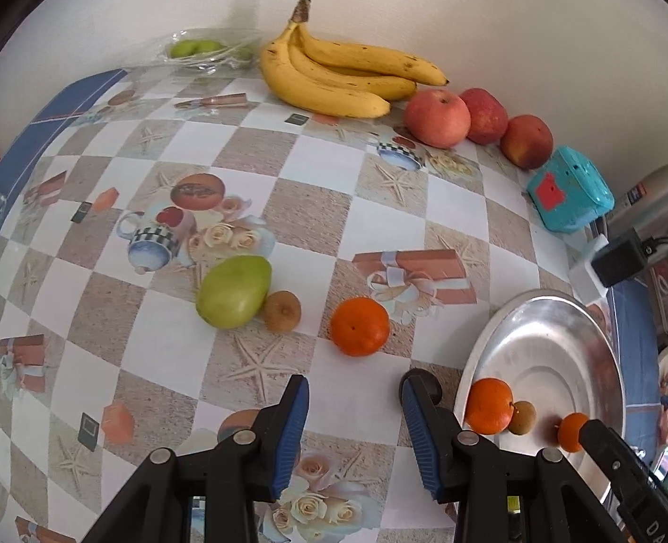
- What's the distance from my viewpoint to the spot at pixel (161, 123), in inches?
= 10.3
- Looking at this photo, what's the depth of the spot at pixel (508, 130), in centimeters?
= 30.4
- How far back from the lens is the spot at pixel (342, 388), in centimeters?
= 17.6
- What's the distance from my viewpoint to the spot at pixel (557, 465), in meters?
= 0.049
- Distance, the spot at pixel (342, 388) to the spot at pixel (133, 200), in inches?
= 9.5
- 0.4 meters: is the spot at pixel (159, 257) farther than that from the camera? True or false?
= False.
